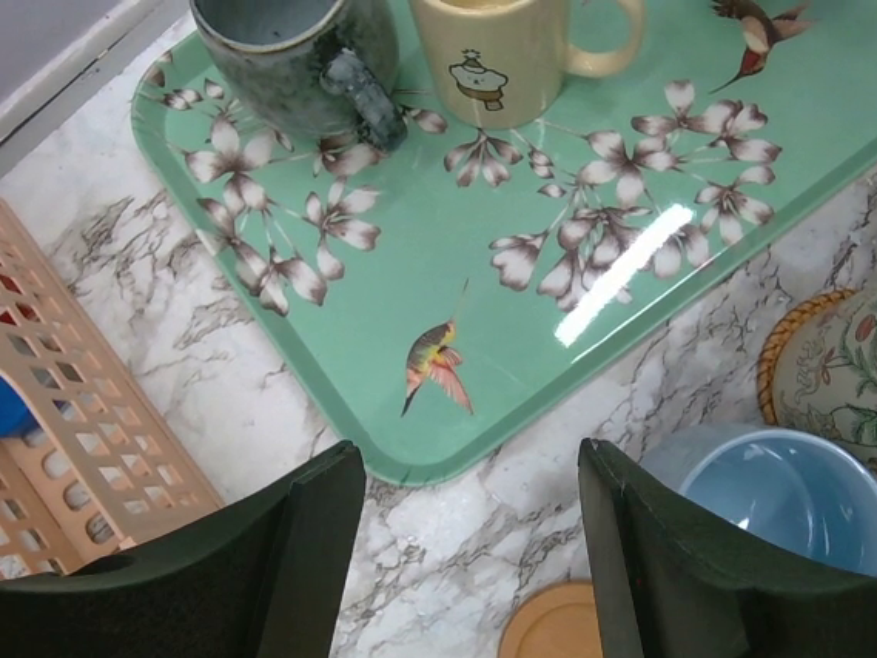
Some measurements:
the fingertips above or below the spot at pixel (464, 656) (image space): above
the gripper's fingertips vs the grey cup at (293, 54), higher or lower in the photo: lower
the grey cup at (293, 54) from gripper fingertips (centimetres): 22.9
